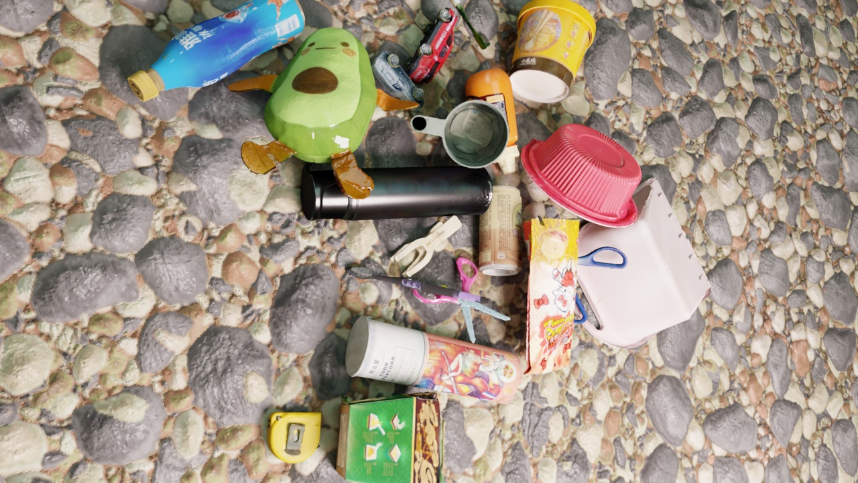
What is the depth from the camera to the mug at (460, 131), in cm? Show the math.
Edges: (413, 129), (508, 129)
True span across the line of sight ≈ 12.6 cm
Span in the image = 508 − 413 = 95 px
Focal length ≈ 620 px
Depth = focal length × true span ÷ span in the image = 620 × 12.6 ÷ 95 = 82.2 cm
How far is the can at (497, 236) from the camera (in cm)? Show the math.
Edges: (501, 185), (499, 276)
True span across the line of sight ≈ 12.6 cm
Span in the image = √((501 − 499)² + (276 − 185)²) = 91 px
Depth = focal length × true span ÷ span in the image = 620 × 12.6 ÷ 91 = 85.8 cm
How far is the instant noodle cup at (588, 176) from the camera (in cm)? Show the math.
Edges: (521, 149), (637, 217)
True span across the line of sight ≈ 19.2 cm
Span in the image = √((637 − 521)² + (217 − 149)²) = 134 px
Depth = focal length × true span ÷ span in the image = 620 × 19.2 ÷ 134 = 88.8 cm
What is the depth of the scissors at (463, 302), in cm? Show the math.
Edges: (461, 256), (503, 320)
True span across the line of sight ≈ 10.0 cm
Span in the image = √((503 − 461)² + (320 − 256)²) = 77 px
Depth = focal length × true span ÷ span in the image = 620 × 10.0 ÷ 77 = 80.5 cm
